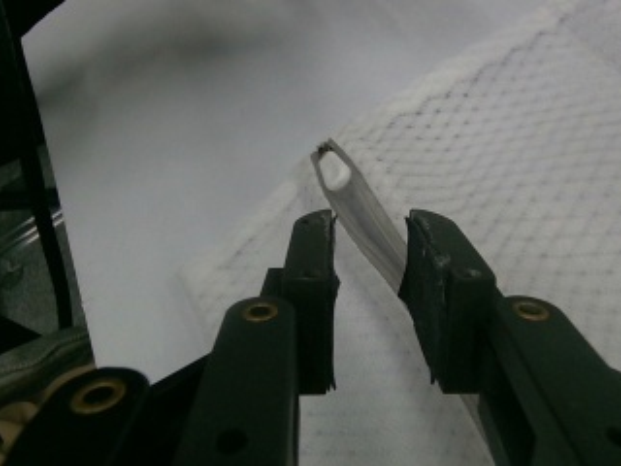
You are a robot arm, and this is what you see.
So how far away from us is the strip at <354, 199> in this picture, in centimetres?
~16.4 cm
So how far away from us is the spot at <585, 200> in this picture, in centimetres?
~13.3 cm
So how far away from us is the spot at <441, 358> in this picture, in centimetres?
~7.4 cm
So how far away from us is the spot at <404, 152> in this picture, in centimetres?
~16.8 cm
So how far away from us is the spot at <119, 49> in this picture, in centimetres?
~26.2 cm
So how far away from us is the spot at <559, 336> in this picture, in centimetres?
~6.0 cm
